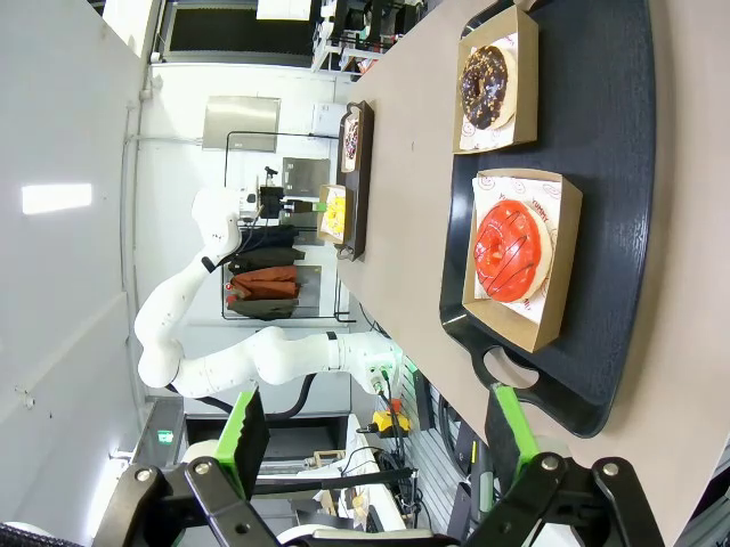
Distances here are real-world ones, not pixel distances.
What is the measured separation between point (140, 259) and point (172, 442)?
6.599ft

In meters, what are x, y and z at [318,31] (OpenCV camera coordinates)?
(-0.388, -2.063, 2.949)

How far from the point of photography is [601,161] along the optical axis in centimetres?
27.9

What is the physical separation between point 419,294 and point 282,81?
13.228ft

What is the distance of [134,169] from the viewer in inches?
144.74

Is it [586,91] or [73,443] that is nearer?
[586,91]

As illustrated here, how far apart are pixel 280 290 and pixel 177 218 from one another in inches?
52.68

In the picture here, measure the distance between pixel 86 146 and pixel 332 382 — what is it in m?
3.509

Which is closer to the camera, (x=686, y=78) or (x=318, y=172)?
(x=686, y=78)

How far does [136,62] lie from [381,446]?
4.131m

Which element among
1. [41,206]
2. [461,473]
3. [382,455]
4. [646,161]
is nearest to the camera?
[646,161]

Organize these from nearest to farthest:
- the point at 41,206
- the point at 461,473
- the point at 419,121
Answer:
the point at 419,121
the point at 461,473
the point at 41,206

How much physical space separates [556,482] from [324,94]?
4.505 m

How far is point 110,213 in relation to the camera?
322.2 centimetres

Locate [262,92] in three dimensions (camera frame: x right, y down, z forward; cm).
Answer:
(-107.6, -198.2, 392.2)

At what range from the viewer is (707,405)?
0.187 meters

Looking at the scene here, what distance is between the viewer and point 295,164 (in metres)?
4.180

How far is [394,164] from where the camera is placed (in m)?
0.774

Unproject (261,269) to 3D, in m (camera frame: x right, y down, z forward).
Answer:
(-1.064, -0.135, 4.136)

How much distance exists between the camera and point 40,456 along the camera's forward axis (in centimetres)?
180.8

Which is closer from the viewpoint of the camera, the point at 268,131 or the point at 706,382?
the point at 706,382

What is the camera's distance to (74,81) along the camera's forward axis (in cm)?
218.3

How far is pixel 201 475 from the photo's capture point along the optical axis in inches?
3.47
